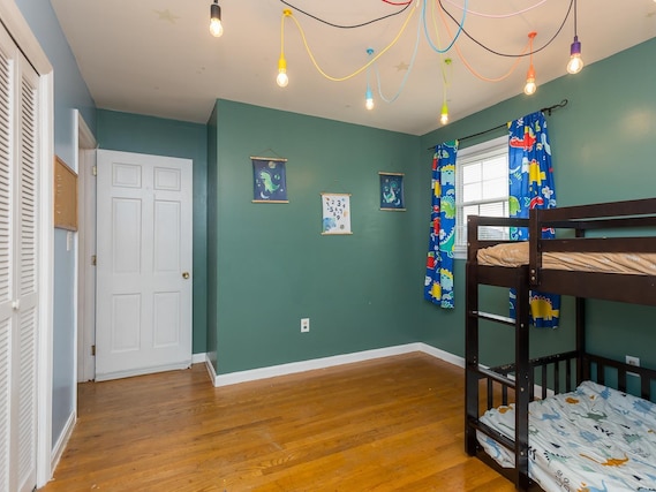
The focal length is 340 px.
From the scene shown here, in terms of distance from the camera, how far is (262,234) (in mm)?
3212

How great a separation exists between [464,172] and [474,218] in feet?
5.47

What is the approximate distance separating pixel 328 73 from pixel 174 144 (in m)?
1.90

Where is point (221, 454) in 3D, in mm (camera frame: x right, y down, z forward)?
(-618, 1225, 2029)

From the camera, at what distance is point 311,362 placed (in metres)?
3.40

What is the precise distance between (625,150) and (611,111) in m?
0.29

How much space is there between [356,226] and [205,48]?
206 centimetres

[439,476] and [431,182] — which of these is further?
[431,182]

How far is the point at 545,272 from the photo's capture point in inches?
65.0

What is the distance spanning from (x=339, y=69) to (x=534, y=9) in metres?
1.25

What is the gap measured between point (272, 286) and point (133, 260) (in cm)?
137

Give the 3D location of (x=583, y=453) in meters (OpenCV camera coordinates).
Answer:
(1.28, 1.03, 1.63)

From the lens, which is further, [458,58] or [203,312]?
[203,312]

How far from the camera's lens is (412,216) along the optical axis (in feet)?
12.8

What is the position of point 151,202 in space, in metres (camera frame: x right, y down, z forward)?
(-1.71, -0.43, 3.41)

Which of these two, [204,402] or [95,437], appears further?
[204,402]

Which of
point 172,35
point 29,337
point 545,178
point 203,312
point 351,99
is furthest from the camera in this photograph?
point 203,312

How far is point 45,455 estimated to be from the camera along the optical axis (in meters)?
1.81

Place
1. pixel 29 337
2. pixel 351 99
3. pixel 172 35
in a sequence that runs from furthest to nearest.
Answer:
1. pixel 351 99
2. pixel 172 35
3. pixel 29 337

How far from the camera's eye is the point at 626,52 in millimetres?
2124

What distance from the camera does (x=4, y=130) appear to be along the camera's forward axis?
142 cm

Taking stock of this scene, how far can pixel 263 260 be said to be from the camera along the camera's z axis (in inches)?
127

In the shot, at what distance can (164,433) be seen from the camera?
2278 millimetres
